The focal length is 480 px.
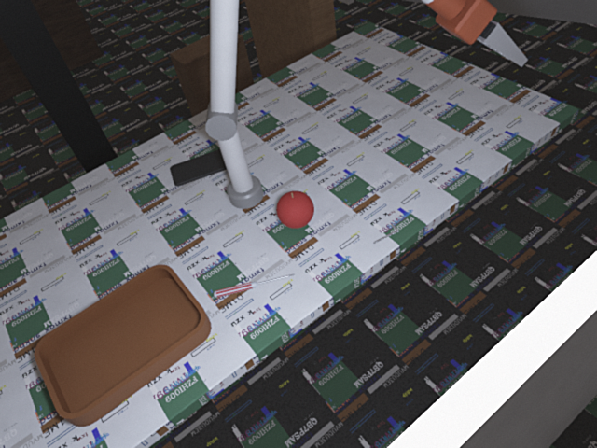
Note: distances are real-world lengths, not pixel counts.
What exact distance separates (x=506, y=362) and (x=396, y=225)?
0.654 metres

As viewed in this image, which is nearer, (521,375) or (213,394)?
(521,375)

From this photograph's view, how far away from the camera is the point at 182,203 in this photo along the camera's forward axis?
100.1 cm

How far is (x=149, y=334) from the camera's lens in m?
0.796

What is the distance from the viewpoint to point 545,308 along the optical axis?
25.1cm

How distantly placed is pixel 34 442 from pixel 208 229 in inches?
17.60

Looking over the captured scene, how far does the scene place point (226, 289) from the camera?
0.824 metres

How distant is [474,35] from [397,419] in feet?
3.832

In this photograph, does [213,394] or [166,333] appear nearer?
[213,394]

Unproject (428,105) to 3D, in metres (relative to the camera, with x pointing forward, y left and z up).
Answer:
(1.105, -0.302, 0.276)

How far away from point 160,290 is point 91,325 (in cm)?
12.8

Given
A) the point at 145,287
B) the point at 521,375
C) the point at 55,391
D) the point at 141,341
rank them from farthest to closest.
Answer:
the point at 145,287
the point at 141,341
the point at 55,391
the point at 521,375

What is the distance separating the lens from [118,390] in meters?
0.706

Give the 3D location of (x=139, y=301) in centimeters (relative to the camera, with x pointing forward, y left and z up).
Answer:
(84.4, 28.2, -13.8)

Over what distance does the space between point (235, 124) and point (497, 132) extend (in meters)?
0.566

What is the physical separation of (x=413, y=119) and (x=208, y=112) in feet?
1.603

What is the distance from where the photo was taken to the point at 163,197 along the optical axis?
1.022m

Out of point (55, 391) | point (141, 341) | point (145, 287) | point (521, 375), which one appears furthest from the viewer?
point (145, 287)

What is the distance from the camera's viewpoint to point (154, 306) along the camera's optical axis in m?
0.833

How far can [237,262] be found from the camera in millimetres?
875

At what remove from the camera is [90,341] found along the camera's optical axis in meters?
0.804

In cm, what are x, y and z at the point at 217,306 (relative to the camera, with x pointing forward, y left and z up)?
(81.8, 13.8, -14.2)
